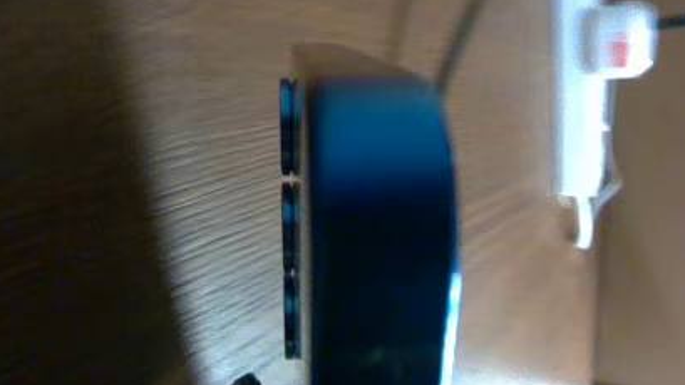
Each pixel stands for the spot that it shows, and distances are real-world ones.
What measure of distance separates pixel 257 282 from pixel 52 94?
65mm

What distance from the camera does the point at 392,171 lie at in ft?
0.152

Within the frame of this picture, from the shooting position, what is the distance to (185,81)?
111 millimetres

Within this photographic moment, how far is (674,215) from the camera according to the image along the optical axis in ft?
2.658

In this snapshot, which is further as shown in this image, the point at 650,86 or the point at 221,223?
the point at 650,86

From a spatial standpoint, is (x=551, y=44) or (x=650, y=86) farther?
(x=650, y=86)

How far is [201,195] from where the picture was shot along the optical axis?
116mm

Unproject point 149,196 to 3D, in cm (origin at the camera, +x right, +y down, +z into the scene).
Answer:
(-3.8, 0.1, 10.4)

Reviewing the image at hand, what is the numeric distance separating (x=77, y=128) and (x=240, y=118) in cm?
4.2

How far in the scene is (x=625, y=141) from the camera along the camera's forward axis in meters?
0.831

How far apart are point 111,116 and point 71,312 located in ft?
0.116

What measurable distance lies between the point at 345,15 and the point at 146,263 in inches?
3.84

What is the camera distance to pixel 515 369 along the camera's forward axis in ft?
1.203

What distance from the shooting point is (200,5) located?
114 millimetres

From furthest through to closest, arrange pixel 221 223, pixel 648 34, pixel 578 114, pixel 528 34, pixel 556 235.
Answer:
pixel 556 235 → pixel 578 114 → pixel 648 34 → pixel 528 34 → pixel 221 223

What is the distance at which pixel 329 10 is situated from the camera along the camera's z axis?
155 millimetres

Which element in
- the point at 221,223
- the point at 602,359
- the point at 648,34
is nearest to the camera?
the point at 221,223

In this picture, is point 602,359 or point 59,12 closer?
point 59,12

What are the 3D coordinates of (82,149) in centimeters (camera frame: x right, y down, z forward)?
(-4.5, -0.7, 9.1)

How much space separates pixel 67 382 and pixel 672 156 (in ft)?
2.886

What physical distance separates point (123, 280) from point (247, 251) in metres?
0.035

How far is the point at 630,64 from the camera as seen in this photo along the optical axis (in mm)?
398

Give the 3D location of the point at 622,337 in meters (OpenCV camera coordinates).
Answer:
(0.441, 0.230, 0.879)
